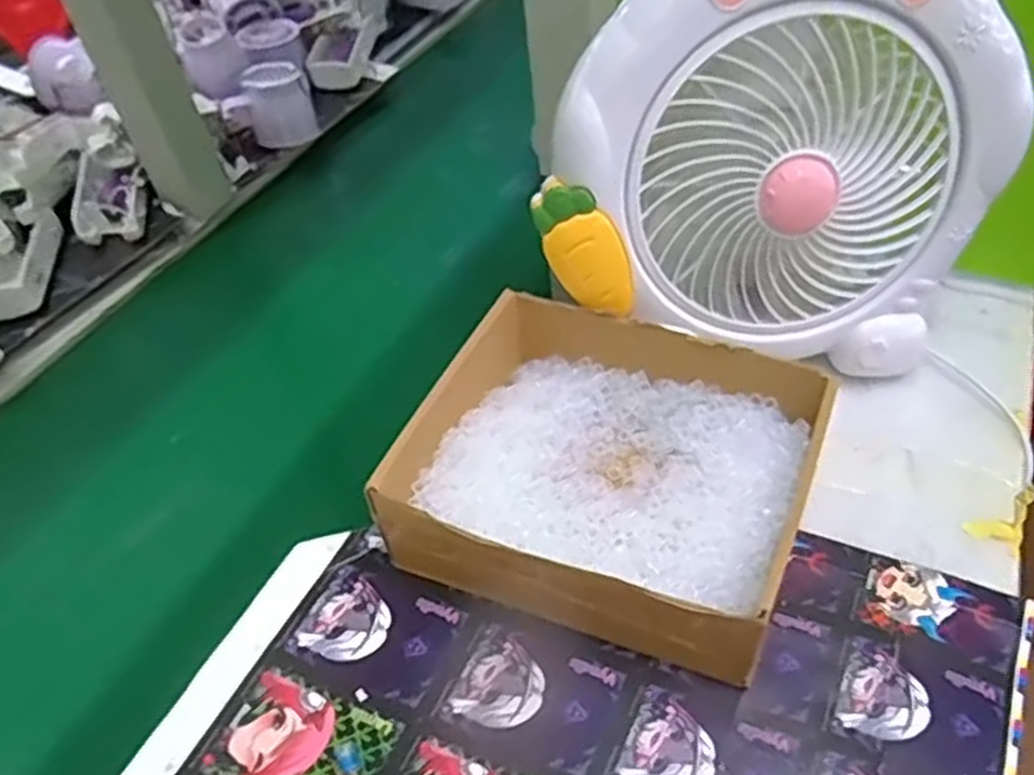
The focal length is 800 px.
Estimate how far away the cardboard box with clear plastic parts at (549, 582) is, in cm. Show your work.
Edges: (393, 442), (787, 564)
Physical span: about 23.6 cm
Apparent span = sqrt((787 - 393)^2 + (564 - 442)^2) = 412 px
Distance = focal length * physical span / apparent span = 800 * 23.6 / 412 = 45.8 cm
